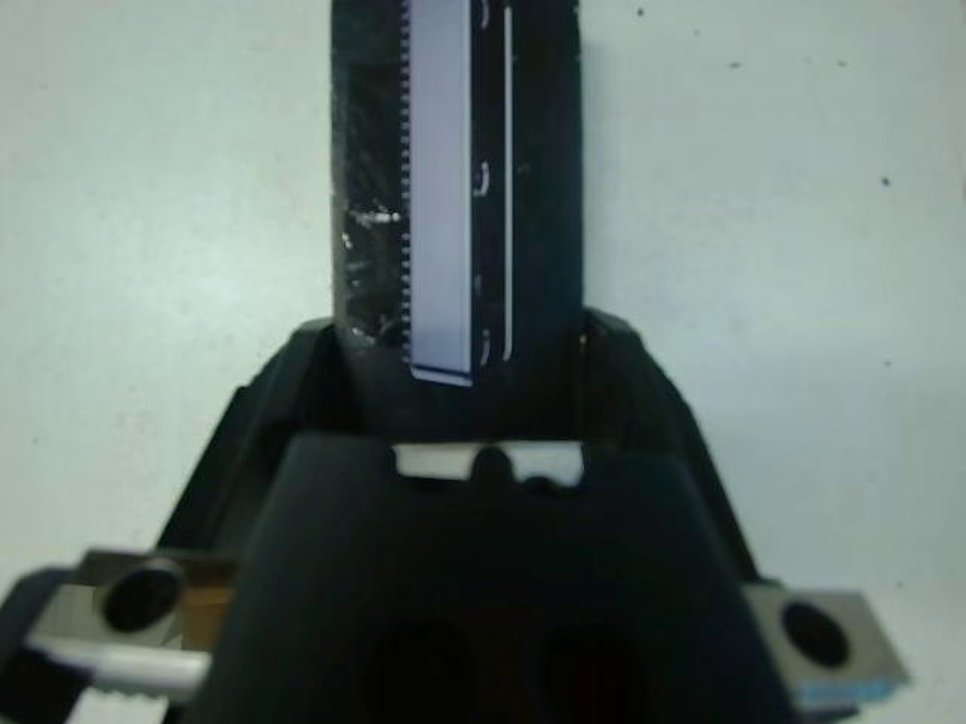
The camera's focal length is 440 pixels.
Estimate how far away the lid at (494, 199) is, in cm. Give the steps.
Actual span ≈ 5.6 cm
Edges: (334, 199), (581, 199)
Span in the image = 581 - 334 = 247 px
Depth = focal length · actual span / span in the image = 440 · 5.6 / 247 = 10.0 cm
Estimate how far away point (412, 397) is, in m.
0.10
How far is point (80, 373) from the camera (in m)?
0.11
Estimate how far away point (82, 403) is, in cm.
11.1
